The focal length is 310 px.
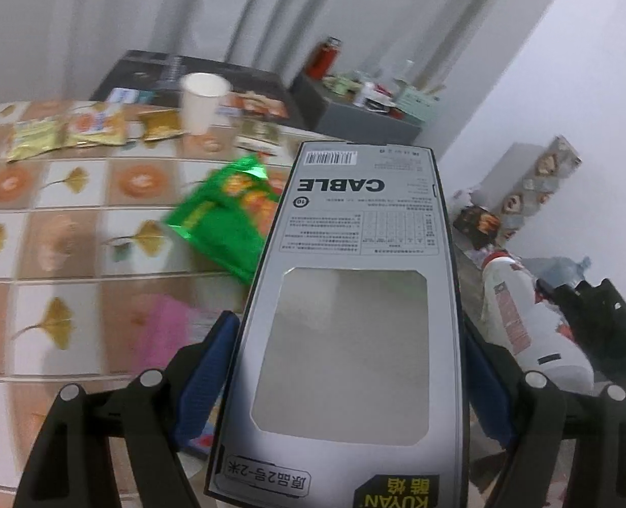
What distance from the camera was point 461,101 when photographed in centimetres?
122.7

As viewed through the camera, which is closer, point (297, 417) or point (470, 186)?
point (297, 417)

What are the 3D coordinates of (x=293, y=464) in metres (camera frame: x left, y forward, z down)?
(0.006, 0.071, 0.057)

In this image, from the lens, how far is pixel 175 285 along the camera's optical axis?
0.289 m

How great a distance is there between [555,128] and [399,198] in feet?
6.143

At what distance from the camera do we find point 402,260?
0.356 ft

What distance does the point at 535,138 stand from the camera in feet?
4.570

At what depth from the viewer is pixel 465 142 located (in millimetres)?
1354

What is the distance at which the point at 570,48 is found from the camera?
938 mm

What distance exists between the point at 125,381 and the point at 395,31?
152.9 cm

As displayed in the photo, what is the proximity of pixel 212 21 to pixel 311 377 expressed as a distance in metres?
1.098

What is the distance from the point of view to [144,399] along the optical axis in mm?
67

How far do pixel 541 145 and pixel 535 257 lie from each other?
0.657 m

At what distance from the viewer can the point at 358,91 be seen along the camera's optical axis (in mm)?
1087

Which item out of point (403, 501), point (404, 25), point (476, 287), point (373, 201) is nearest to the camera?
point (403, 501)

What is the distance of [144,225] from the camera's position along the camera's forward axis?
315 millimetres

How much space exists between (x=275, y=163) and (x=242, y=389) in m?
0.455

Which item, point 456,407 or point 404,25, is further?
point 404,25

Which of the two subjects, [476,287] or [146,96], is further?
[476,287]

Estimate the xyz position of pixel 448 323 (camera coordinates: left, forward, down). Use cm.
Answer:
(-4.2, 9.1, 2.2)

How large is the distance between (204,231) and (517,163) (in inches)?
73.21

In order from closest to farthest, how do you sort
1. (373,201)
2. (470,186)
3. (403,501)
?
(403,501) → (373,201) → (470,186)

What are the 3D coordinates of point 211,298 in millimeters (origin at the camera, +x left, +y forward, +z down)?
(101, 298, 45)
